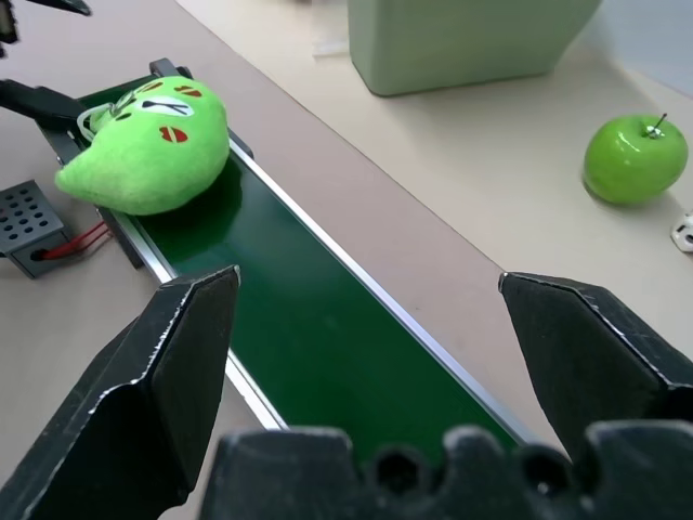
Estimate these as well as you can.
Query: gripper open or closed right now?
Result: Open, jaws wide apart
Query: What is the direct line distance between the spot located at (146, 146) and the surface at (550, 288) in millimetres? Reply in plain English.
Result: A straight line from the spot located at (146, 146) to the surface at (550, 288) would be 194mm long.
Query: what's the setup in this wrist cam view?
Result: A small conveyor with a dark green belt sits on a light beige surface.
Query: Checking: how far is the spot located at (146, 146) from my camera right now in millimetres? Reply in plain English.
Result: In camera coordinates, the spot located at (146, 146) has a depth of 208mm.
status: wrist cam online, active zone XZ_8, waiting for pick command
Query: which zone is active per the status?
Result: The active zone is XZ_8.
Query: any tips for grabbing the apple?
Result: Grip gently around the sides, it could roll
